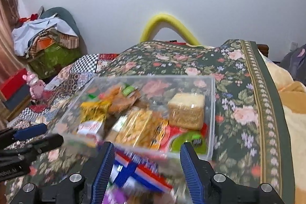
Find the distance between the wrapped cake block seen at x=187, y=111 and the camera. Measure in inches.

Estimated at 9.3 in.

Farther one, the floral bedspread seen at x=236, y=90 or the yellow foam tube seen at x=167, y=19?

The more distant is the yellow foam tube.

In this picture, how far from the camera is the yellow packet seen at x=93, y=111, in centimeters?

Depth: 26.6 cm.

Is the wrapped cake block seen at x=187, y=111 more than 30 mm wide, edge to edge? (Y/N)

Y

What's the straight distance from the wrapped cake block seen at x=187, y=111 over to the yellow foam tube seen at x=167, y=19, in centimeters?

Somewhere around 126.0 cm.

